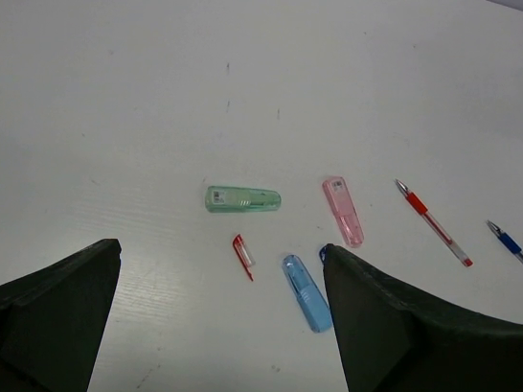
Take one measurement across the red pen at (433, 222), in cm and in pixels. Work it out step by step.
Actual size ≈ 13.8 cm
Endpoints: (395, 179), (471, 265)
Size in the image = √((471 - 395)² + (265 - 179)²) = 115 px
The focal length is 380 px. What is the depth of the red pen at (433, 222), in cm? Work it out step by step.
Depth = focal length · actual size / size in the image = 380 · 13.8 / 115 = 45.6 cm
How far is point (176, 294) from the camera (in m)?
0.38
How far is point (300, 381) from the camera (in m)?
0.38
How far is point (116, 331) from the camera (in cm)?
35.5
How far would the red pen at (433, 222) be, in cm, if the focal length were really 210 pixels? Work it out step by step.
Depth = focal length · actual size / size in the image = 210 · 13.8 / 115 = 25.2 cm
